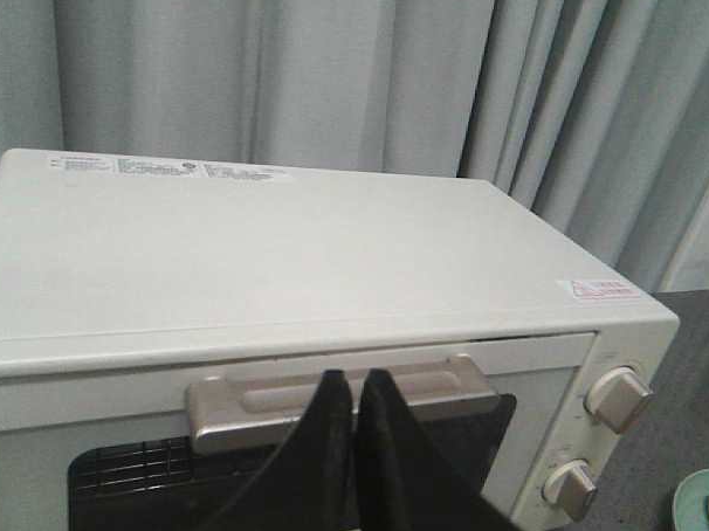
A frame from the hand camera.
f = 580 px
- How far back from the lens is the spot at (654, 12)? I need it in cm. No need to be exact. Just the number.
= 61
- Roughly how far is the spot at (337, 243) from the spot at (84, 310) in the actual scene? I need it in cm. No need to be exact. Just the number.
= 14
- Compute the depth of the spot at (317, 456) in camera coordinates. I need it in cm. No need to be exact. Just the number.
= 8
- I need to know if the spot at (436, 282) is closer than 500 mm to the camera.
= Yes.
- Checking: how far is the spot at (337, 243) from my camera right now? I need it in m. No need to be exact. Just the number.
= 0.32
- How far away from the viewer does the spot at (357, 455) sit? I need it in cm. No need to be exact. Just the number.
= 10
